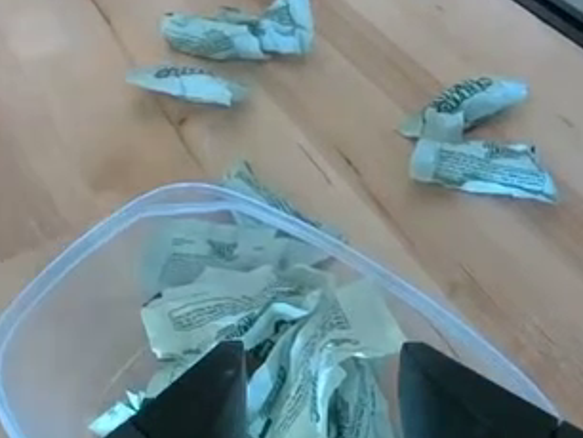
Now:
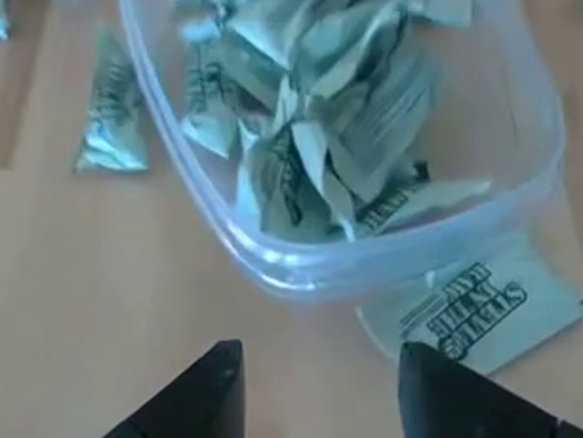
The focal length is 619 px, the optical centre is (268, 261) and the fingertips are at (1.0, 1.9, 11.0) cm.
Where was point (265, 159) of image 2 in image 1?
out of view
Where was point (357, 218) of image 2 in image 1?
out of view
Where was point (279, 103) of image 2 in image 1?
out of view
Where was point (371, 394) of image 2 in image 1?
out of view
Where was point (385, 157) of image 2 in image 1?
out of view
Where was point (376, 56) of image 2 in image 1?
[335, 403]
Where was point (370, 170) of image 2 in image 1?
out of view
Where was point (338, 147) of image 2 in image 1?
out of view
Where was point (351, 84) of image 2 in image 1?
out of view
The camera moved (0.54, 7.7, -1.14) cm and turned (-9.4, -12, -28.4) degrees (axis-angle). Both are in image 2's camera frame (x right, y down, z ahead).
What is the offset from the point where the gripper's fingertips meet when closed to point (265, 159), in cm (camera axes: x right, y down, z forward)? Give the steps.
Match in image 1: out of view, so can't triangulate
Depth ≈ 16.1 cm
Right of the camera = (x - centre x) × depth / focal length = (265 - 268) × 16.1 / 619 = -0.1 cm
Down from the camera = (y - centre y) × depth / focal length = (159 - 261) × 16.1 / 619 = -2.7 cm
Offset = (right, down, depth) - fingertips = (-0.1, -2.7, 16.1) - (1.0, 1.9, 11.0) = (-1.1, -4.6, 5.1) cm
Between the fingers? no
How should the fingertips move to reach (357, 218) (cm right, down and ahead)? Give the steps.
Match in image 1: out of view, so can't triangulate
Depth ≈ 16.2 cm
Right of the camera = (x - centre x) × depth / focal length = (357 - 268) × 16.2 / 619 = 2.3 cm
Down from the camera = (y - centre y) × depth / focal length = (218 - 261) × 16.2 / 619 = -1.1 cm
Offset = (right, down, depth) - fingertips = (2.3, -1.1, 16.2) - (1.0, 1.9, 11.0) = (1.3, -3.0, 5.2) cm
Between the fingers? no
